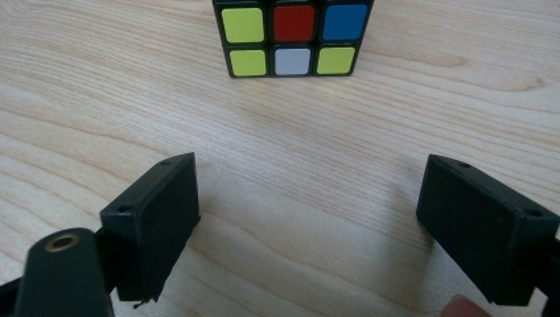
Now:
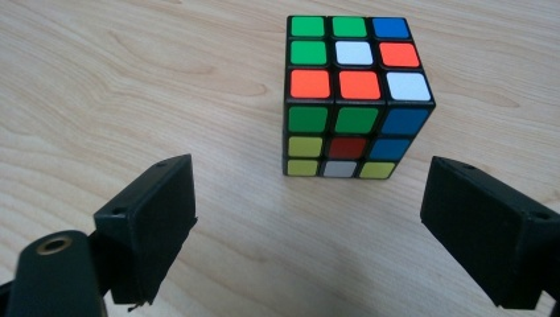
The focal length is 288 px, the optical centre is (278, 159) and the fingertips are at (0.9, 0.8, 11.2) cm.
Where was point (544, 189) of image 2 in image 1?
[526, 77]
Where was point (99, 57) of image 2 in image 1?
out of view
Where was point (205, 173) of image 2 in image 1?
[141, 82]
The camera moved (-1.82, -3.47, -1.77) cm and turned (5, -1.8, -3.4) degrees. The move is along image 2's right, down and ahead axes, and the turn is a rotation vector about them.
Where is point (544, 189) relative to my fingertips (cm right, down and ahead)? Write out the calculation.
Match in image 1: (526, 77)
Lens distortion: small
Without the rotation = (526, 77) rotated by (-5, 1.8, 3.4) degrees = (541, 117)
Disparity in y = 117 − 189 = -72 px
Pixels from centre = 117 − 159 = -42 px
Depth = (focal length × move down − pixels from centre × move ahead) ÷ disparity = (288 × (-3.47) − (-42) × (-1.77)) ÷ (-72) = (-999.36 − 74.34) ÷ (-72) = -1073.7 ÷ (-72) = 14.9 cm
Right of the camera = (x − centre x) × depth ÷ focal length = (544 − 278) × 14.9 ÷ 288 = 13.8 cm
Down from the camera = (y − centre y) × depth ÷ focal length = (189 − 159) × 14.9 ÷ 288 = 1.6 cm
Offset = (right, down, depth) − fingertips = (13.8, 1.6, 14.9) − (0.9, 0.8, 11.2) = (12.9, 0.8, 3.7) cm
If I closed now, would that point be between the fingertips? no
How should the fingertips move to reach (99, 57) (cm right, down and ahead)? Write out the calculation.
Match in image 1: out of view, so can't triangulate
Depth ≈ 20.3 cm
Right of the camera ≈ -12.8 cm
Down from the camera ≈ -7.3 cm
Offset = (right, down, depth) − fingertips = (-12.8, -7.3, 20.3) − (0.9, 0.8, 11.2) = (-13.7, -8.1, 9.1) cm
If I closed now, would that point be between the fingertips? no
